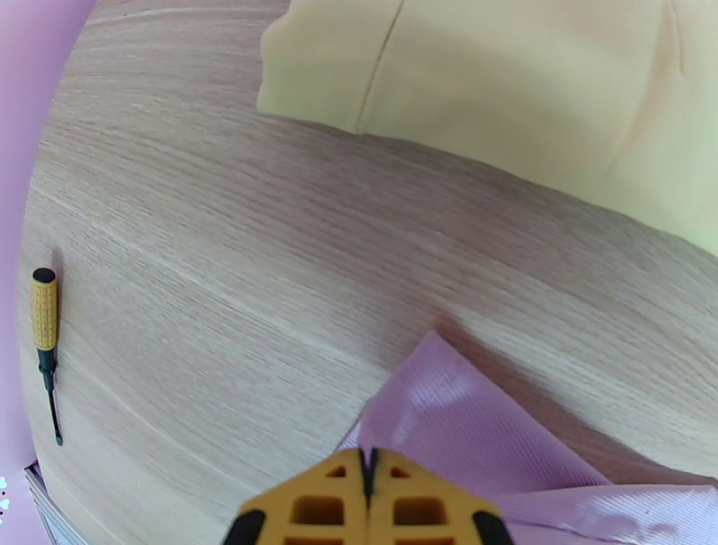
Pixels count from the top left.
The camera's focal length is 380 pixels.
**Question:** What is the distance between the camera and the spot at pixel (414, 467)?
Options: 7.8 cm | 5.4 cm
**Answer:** 7.8 cm

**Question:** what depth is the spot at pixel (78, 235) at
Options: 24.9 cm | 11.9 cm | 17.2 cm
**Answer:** 17.2 cm

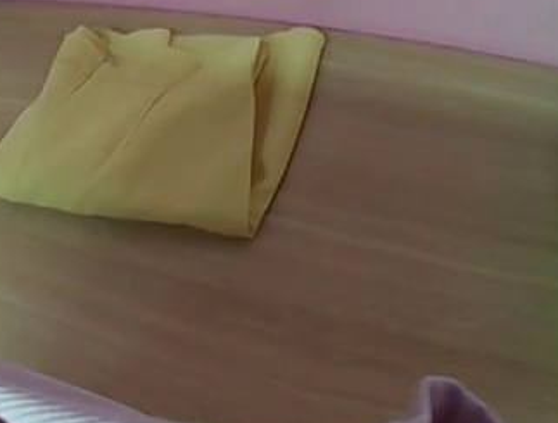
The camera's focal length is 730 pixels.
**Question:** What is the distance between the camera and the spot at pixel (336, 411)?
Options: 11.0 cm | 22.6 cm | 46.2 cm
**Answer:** 46.2 cm

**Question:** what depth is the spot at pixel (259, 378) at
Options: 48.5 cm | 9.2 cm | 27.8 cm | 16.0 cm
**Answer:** 48.5 cm

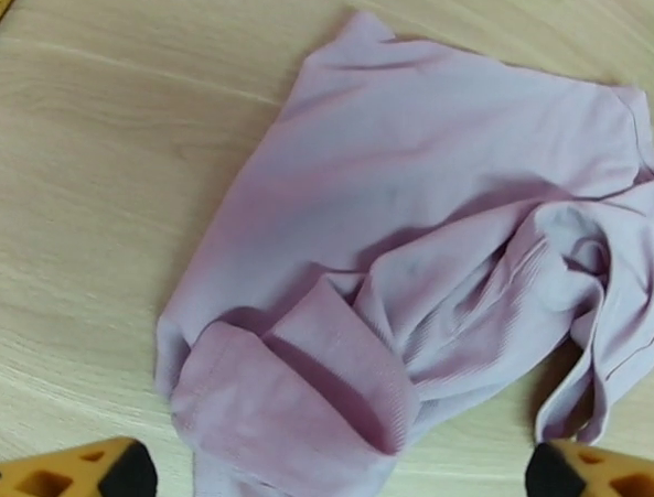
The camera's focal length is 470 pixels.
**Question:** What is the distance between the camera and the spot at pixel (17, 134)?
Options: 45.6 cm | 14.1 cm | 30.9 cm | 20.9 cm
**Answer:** 20.9 cm

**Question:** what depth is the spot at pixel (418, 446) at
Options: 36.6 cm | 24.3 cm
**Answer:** 24.3 cm

